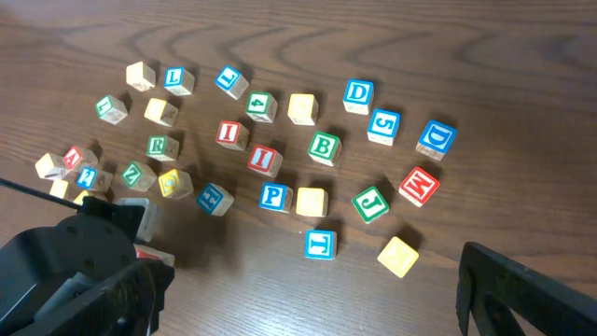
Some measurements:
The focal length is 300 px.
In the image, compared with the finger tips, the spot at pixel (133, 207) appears higher.
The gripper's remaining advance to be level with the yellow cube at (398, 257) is 169mm.
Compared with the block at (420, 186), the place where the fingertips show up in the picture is lower.
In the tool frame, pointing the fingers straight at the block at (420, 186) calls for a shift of 128mm right and 78mm down.
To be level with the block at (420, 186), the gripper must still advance 207mm.
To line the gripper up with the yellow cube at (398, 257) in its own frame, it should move 103mm right and 139mm down.
